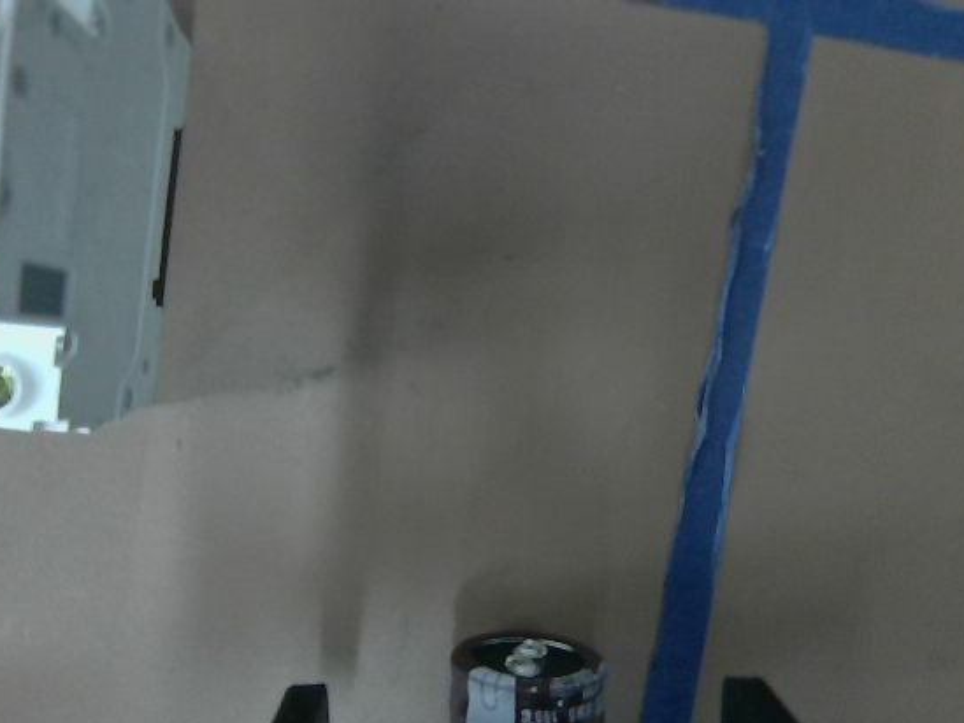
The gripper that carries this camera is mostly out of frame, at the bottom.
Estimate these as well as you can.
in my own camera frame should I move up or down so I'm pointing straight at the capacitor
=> up
